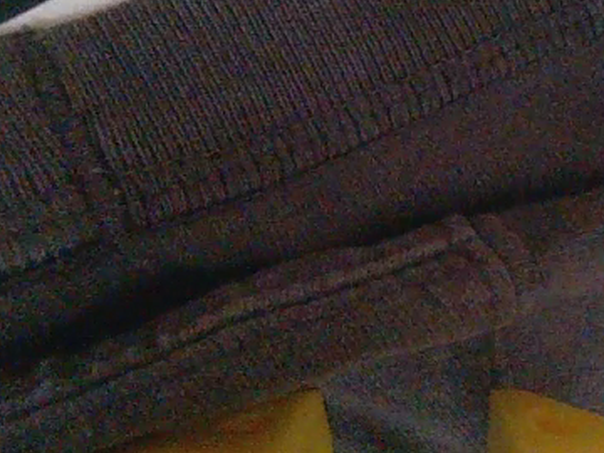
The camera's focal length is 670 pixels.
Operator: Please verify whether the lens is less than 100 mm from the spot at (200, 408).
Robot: yes
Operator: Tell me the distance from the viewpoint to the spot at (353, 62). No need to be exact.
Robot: about 81 mm
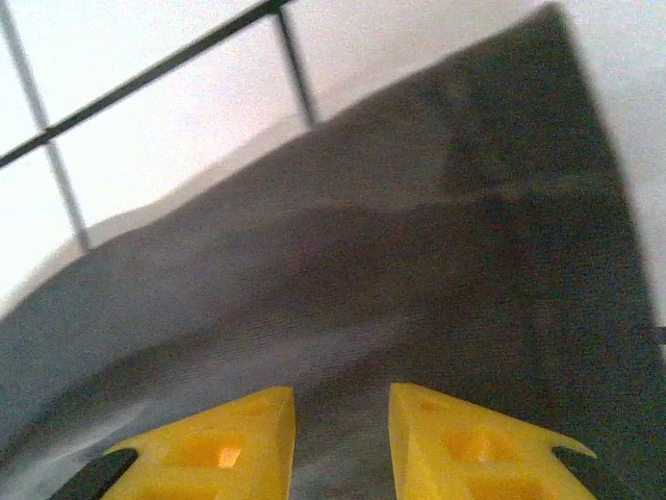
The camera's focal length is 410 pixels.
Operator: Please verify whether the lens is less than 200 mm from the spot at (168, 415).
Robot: yes
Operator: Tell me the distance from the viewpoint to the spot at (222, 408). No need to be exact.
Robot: about 78 mm
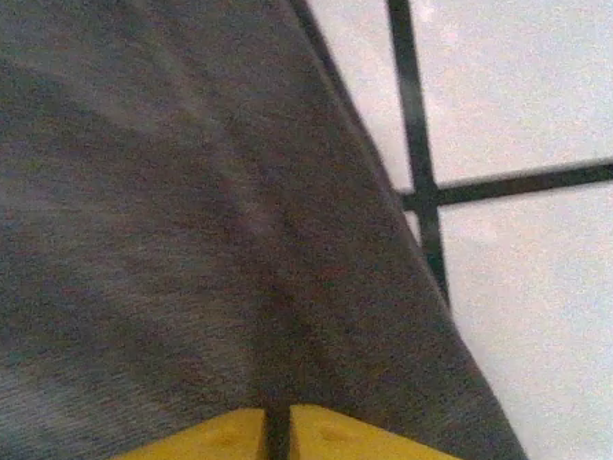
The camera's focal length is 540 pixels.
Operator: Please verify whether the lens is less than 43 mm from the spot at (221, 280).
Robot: no
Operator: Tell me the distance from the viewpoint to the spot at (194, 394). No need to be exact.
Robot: about 90 mm
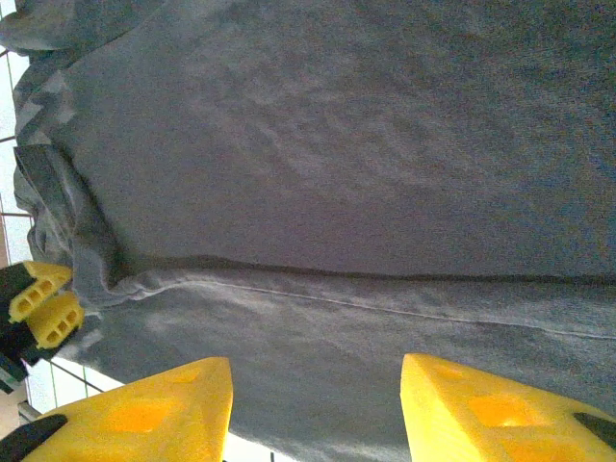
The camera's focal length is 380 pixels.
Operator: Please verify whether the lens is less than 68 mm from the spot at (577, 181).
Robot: no
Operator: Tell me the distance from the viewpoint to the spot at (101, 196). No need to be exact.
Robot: about 372 mm
